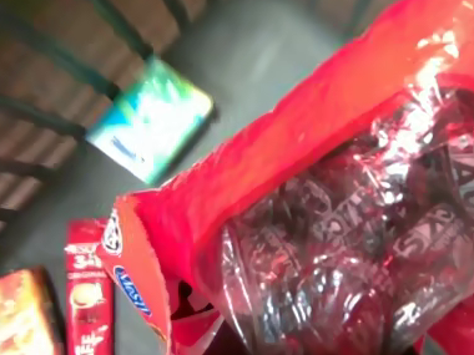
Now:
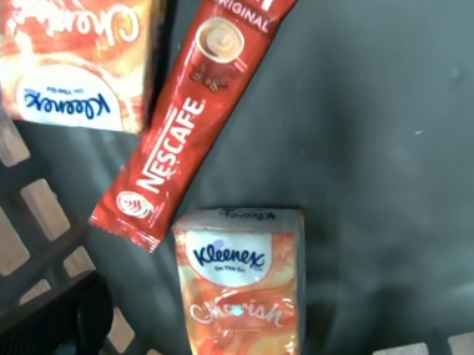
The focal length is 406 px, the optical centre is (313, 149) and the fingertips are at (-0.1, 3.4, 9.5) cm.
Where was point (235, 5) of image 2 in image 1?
[83, 274]
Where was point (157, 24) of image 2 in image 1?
[47, 308]
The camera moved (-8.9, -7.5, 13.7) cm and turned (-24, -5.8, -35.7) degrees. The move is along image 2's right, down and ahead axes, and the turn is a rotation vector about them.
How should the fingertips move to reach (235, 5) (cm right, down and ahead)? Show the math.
Same point in image 1: (83, 274)
Lens distortion: small
Without the rotation = (83, 274) rotated by (24, 5.8, 35.7) degrees = (149, -33)
Disparity in x = 149 − 235 = -86 px
Pixels from centre = 149 − 313 = -164 px
Depth = (focal length × move right − pixels from centre × move ahead) ÷ disparity = (406 × (-8.9) − (-164) × 13.7) ÷ (-86) = (-3613.4 − (-2246.8)) ÷ (-86) = -1366.6 ÷ (-86) = 15.9 cm
Right of the camera = (x − centre x) × depth ÷ focal length = (235 − 313) × 15.9 ÷ 406 = -3.1 cm
Down from the camera = (y − centre y) × depth ÷ focal length = (5 − 149) × 15.9 ÷ 406 = -5.6 cm
From the fingertips = (right, down, depth) − fingertips = (-3.1, -5.6, 15.9) − (-0.1, 3.4, 9.5) = (-3.0, -9.0, 6.4) cm
If I closed now, would that point be between the fingertips? no
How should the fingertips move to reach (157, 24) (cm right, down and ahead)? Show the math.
Same point in image 1: (47, 308)
Lens distortion: too large to triangulate
Estimated depth ≈ 14.9 cm
Right of the camera = (x − centre x) × depth ÷ focal length = (157 − 313) × 14.9 ÷ 406 = -5.7 cm
Down from the camera = (y − centre y) × depth ÷ focal length = (24 − 149) × 14.9 ÷ 406 = -4.6 cm
From the fingertips = (right, down, depth) − fingertips = (-5.7, -4.6, 14.9) − (-0.1, 3.4, 9.5) = (-5.6, -8.0, 5.4) cm
If I closed now, would that point be between the fingertips? no
